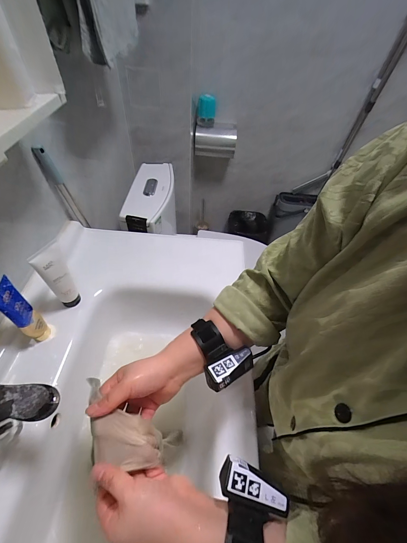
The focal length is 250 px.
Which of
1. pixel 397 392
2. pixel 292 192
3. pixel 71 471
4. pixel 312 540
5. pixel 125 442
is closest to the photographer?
pixel 397 392

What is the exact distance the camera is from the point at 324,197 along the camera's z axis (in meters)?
0.270

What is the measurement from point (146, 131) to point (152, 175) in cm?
24.8

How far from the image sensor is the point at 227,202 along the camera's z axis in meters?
1.629

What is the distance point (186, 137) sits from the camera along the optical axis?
125.5 centimetres

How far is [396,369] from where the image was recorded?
0.647 feet

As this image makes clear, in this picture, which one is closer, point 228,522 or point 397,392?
point 397,392

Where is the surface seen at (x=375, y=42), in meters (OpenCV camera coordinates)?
(0.748, -0.995, 1.087)

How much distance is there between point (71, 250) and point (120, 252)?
11.5 centimetres

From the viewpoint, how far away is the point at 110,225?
106.9 centimetres

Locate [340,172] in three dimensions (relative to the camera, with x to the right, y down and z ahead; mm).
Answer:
(147, -106, 267)

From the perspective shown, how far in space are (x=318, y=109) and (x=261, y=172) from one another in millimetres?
396

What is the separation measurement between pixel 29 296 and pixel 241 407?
1.567 feet

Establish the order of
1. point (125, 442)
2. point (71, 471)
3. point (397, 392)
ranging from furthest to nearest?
point (71, 471) → point (125, 442) → point (397, 392)

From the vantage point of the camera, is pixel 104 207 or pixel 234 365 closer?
pixel 234 365

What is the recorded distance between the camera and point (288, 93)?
123.9 centimetres

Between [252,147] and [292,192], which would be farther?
[292,192]

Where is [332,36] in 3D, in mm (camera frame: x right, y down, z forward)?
(541, -985, 1050)

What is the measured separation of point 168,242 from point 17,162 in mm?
354

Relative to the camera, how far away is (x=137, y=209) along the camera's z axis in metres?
0.804

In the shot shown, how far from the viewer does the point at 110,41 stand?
0.522 m

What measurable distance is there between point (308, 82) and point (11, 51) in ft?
4.042

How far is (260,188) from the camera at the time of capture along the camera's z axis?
61.78 inches
